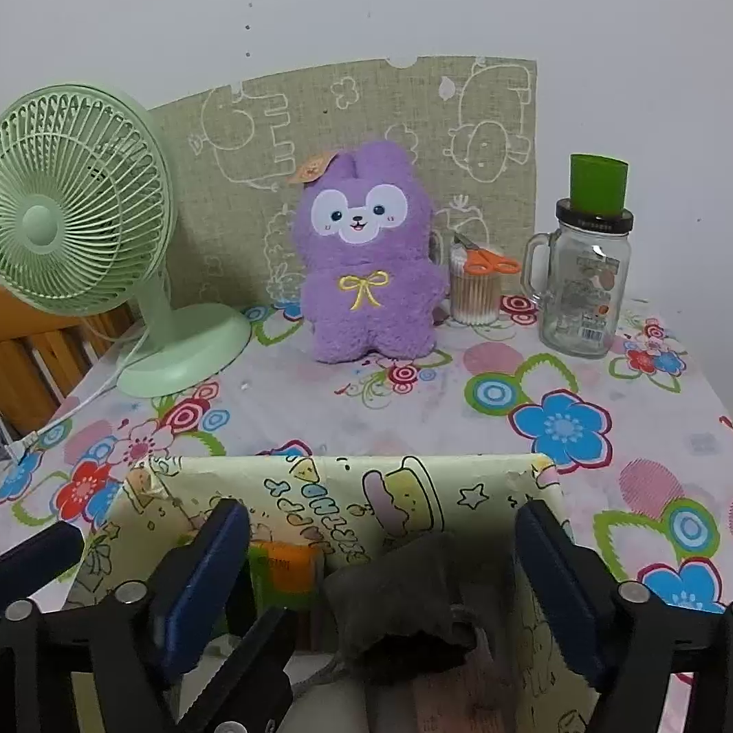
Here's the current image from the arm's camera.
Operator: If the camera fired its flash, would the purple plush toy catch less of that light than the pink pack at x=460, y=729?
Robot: Yes.
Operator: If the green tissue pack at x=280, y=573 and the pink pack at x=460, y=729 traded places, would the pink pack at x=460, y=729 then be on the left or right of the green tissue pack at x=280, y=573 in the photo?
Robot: Left.
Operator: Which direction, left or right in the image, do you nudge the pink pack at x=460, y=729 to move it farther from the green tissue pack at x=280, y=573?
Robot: Right.
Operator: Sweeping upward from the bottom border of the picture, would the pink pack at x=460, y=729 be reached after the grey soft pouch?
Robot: No.
